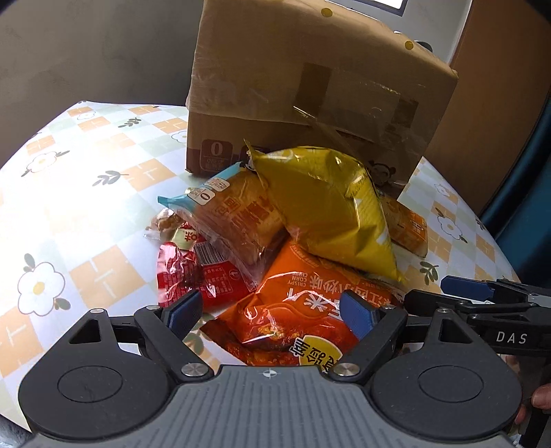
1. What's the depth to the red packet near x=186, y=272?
194 mm
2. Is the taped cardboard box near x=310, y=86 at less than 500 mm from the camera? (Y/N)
Y
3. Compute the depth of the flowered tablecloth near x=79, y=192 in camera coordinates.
236 mm
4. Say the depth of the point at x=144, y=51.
839 mm
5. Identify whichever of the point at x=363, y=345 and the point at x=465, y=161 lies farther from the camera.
the point at x=465, y=161
